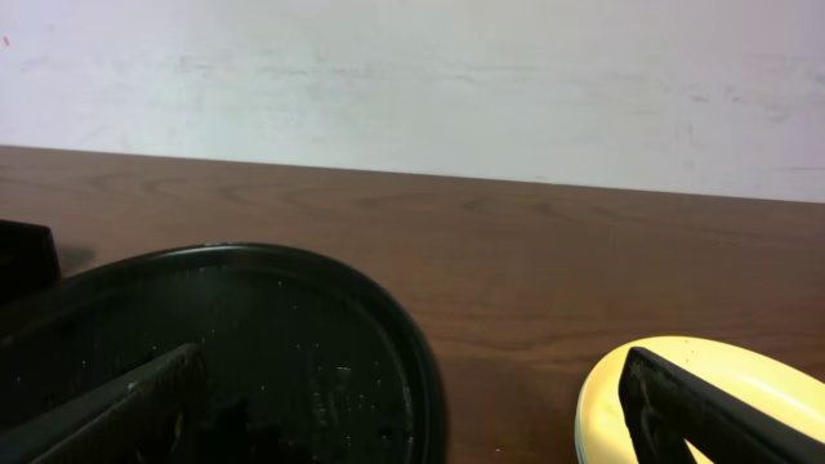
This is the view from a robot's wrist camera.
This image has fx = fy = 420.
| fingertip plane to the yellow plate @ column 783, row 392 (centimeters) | 11 |
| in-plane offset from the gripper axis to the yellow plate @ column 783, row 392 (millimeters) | 223 to the right, 120 down |
